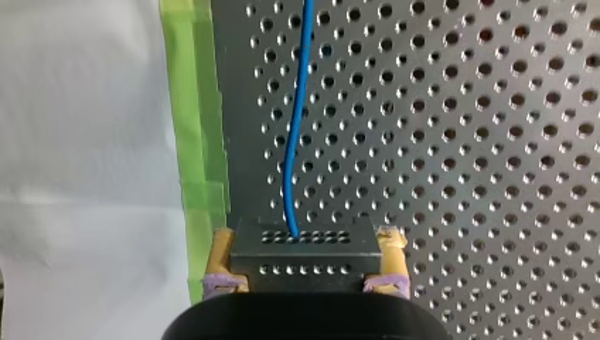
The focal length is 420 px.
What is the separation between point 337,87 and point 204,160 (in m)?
0.12

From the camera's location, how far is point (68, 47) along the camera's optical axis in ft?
1.13

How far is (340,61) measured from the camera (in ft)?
0.95

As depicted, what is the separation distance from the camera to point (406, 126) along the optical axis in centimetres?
29.2

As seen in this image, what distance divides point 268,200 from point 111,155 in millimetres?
147

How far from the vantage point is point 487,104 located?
0.908 ft

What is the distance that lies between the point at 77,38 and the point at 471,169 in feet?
1.04

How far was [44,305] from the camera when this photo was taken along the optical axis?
0.45 m

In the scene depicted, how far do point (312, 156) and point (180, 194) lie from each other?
0.397ft

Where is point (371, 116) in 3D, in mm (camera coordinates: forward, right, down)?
(296, 48, -45)

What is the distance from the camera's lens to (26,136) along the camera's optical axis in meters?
0.40

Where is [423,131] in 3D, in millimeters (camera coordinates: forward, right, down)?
(290, 83, -35)

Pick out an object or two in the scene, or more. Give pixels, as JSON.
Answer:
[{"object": "dark connector", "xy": [304, 248]}]

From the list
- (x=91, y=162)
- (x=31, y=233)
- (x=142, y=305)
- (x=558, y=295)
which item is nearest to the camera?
(x=558, y=295)

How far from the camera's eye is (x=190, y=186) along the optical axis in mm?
351

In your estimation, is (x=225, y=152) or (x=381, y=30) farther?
(x=225, y=152)

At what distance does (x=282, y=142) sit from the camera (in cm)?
32.5

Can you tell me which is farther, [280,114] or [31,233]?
[31,233]
